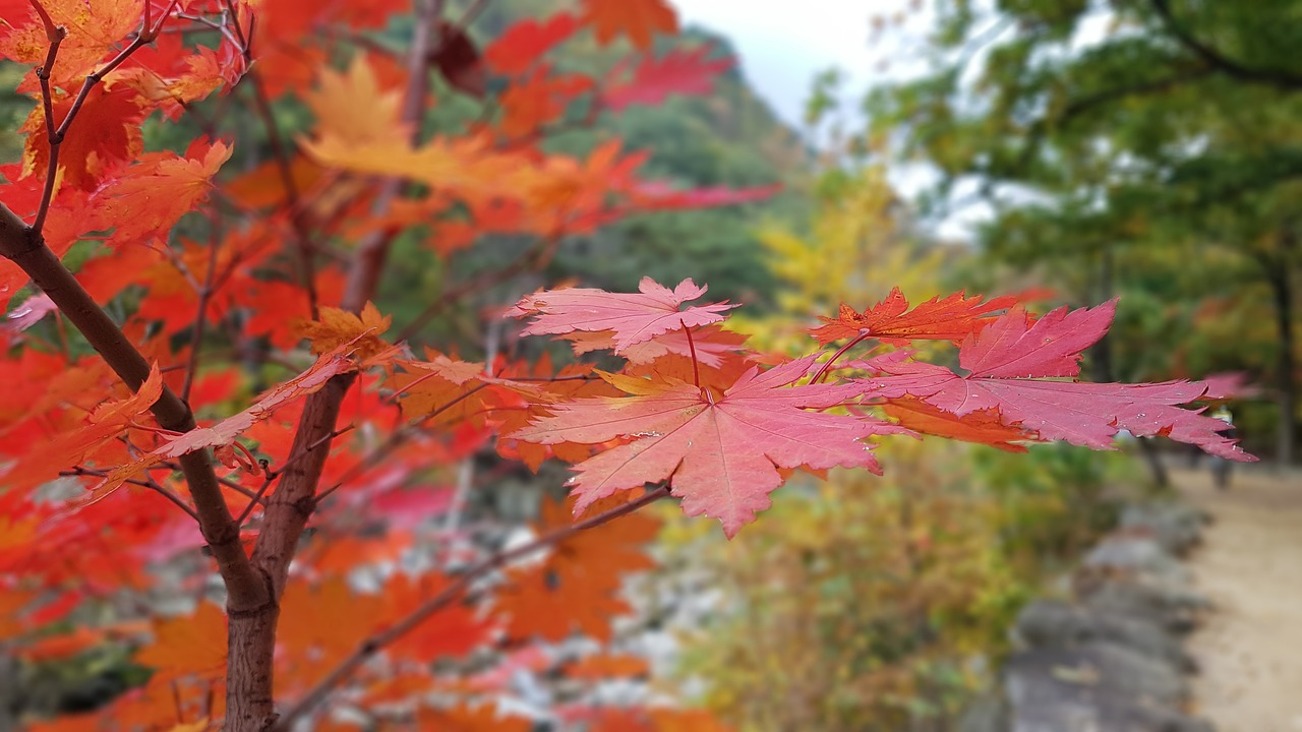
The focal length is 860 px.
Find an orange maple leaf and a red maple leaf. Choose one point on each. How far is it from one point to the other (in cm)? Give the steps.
Orange maple leaf: at (236, 422), depth ≈ 18.7 cm
Red maple leaf: at (1051, 399), depth ≈ 19.3 cm
Gap in the image plane ≈ 18.1 cm
Depth gap = 19.3 − 18.7 = 0.6 cm
Total distance = √(gap in the image plane² + depth gap²) = √(18.1² + 0.6²) = 18.1 cm
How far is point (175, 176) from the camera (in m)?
0.202
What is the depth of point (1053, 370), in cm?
19.9
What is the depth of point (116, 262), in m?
0.282
